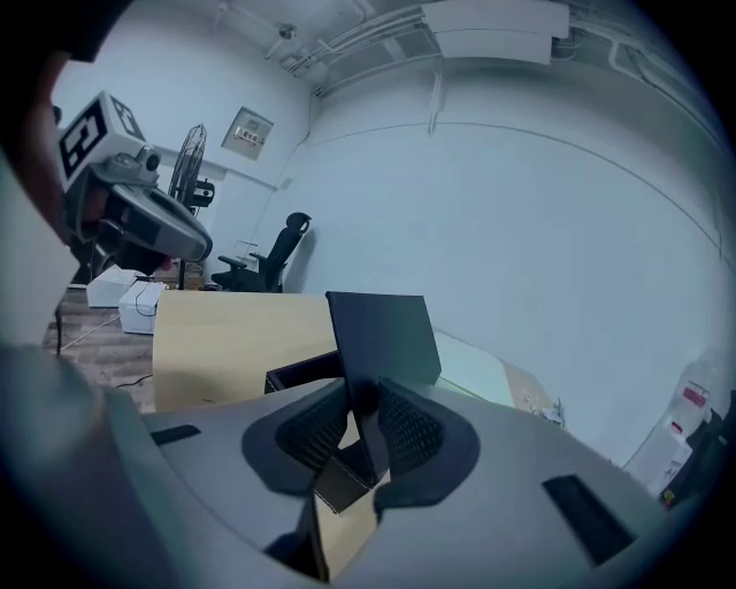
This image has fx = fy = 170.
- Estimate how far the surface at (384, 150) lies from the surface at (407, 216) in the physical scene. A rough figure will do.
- 67 centimetres
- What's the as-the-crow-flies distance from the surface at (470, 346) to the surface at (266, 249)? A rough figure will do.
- 222 centimetres
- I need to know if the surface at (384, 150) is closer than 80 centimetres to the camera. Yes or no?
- No
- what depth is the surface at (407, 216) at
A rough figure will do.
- 106 centimetres
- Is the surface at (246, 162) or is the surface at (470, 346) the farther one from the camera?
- The surface at (246, 162)
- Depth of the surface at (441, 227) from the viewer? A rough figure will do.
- 95 centimetres
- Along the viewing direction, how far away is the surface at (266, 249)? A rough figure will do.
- 191 centimetres
